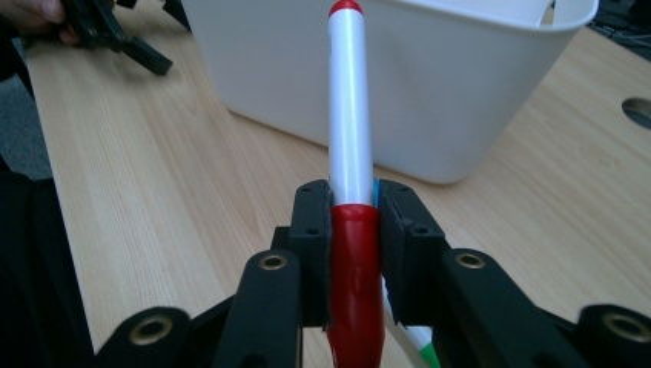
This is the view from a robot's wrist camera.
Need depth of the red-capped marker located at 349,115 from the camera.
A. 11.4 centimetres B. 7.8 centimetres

A

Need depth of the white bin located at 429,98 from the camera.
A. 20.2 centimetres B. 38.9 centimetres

A

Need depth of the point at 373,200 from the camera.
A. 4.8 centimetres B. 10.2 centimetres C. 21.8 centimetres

B

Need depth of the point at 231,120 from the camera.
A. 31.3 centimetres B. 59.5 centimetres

A

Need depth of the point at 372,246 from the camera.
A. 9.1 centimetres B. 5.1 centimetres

A

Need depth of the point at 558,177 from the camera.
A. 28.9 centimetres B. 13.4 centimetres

A

